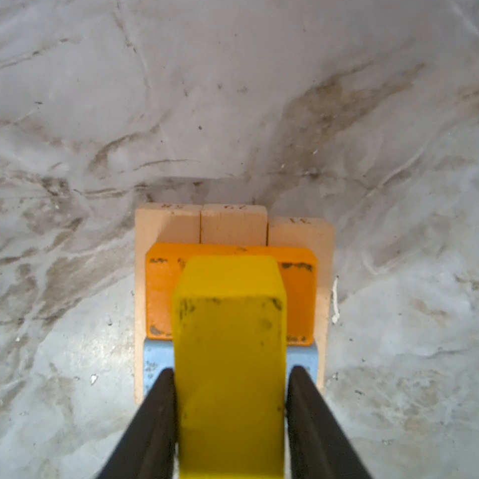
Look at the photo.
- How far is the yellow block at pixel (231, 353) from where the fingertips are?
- 1.9 cm
